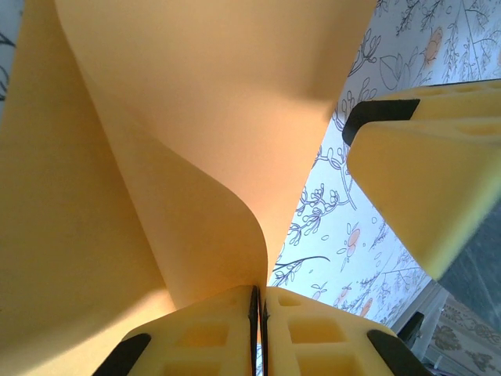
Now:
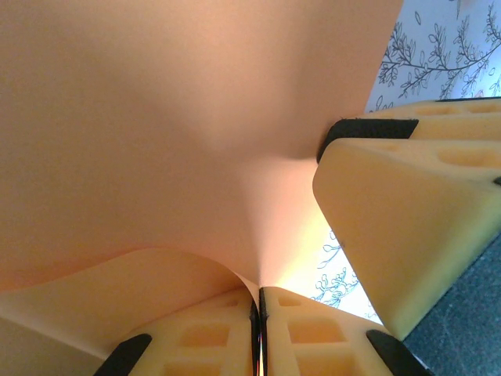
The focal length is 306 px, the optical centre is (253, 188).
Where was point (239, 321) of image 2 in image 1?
on the gripper
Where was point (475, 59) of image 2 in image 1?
out of view
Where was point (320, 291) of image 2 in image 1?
[301, 203]
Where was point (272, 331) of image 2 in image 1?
on the gripper
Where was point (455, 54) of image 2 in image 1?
out of view
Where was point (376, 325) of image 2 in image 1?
on the gripper
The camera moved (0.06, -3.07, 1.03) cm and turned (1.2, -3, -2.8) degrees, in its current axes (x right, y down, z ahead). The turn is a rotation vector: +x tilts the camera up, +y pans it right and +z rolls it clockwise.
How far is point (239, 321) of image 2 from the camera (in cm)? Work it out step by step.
Same point in image 1: it moves with the camera, so can't triangulate
Depth ≈ 6.7 cm
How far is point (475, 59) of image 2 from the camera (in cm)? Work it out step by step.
Same point in image 1: out of view, so can't triangulate
Depth ≈ 13.6 cm
